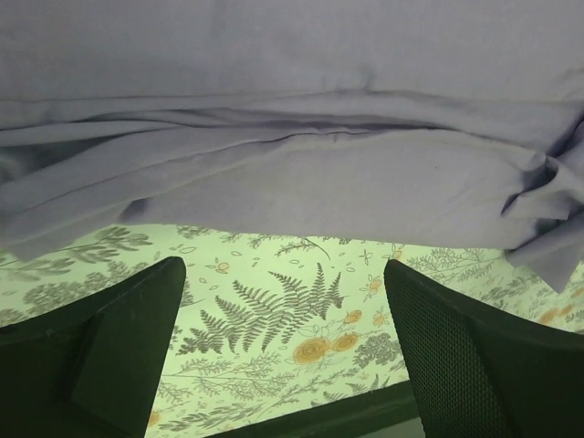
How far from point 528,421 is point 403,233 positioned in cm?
25.8

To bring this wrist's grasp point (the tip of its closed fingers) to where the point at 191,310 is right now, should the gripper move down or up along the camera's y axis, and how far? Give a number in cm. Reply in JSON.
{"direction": "down", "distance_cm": 5.2}

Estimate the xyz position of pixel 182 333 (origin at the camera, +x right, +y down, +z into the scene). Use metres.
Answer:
(-0.085, 0.092, 0.296)

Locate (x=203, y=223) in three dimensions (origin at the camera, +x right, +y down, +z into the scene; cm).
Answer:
(-5.6, 0.0, 24.3)

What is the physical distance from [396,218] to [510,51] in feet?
0.47

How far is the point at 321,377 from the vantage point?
0.41 meters

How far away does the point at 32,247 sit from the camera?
0.20 m

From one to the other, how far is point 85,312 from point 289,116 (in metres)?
0.17

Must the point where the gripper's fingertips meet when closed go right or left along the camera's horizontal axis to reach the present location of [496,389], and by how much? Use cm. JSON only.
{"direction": "right", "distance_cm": 4.3}

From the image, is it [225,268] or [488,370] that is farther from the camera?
[225,268]

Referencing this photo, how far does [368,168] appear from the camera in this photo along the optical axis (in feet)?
0.87

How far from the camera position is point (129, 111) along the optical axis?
0.629ft

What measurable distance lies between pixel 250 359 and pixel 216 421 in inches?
3.97

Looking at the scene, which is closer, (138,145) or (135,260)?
(138,145)

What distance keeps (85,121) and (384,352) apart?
1.275 ft

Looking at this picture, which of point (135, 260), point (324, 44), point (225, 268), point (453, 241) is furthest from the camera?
point (453, 241)

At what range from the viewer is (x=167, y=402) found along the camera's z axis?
0.34 meters

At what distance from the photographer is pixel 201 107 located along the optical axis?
20.3 cm

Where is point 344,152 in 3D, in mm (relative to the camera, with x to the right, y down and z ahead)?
(42, -49, 251)

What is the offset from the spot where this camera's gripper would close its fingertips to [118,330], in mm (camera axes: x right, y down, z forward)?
(-42, 10, -57)

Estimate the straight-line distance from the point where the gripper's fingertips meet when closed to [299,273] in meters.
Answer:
0.16

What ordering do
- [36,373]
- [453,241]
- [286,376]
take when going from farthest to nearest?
[286,376] → [453,241] → [36,373]

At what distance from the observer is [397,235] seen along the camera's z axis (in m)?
0.31

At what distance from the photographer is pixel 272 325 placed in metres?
0.33

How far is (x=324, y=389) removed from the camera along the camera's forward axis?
0.42 m

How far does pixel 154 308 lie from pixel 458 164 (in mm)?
268

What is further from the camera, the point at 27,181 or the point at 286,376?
the point at 286,376
